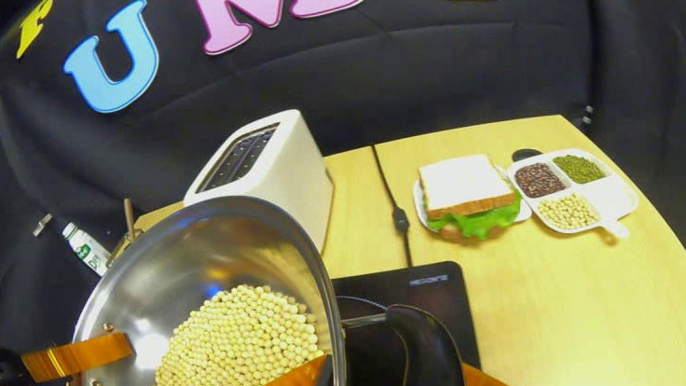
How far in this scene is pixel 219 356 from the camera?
0.171 meters

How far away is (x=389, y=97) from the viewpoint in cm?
62.8

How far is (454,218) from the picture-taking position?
30.1 centimetres

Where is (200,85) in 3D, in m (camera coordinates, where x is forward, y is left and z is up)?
(0.578, 0.323, 0.282)

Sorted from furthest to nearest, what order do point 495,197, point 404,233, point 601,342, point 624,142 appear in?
point 624,142 > point 404,233 > point 495,197 > point 601,342

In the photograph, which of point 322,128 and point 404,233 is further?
point 322,128

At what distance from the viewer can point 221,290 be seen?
0.725 ft

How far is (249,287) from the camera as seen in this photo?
0.691 ft

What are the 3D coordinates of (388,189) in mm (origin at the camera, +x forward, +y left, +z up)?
(437, -66, 6)

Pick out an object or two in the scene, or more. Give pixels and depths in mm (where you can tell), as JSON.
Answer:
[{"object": "cable", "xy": [398, 213]}, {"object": "pot", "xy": [200, 277], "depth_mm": 220}, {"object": "black induction cooktop", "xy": [424, 291], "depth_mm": 233}, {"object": "sandwich plate", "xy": [469, 198], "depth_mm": 301}, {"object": "divided dish", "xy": [569, 188], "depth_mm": 290}]

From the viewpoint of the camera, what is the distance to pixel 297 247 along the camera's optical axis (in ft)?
0.475

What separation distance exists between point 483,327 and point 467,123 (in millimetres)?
584

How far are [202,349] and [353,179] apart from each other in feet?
1.232

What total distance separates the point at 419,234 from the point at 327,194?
6.48 inches

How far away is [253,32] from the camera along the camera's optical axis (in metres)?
0.509

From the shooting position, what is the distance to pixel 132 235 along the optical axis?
0.444 metres

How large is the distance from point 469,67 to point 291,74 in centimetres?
38.2

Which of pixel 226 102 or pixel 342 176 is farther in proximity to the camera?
pixel 226 102
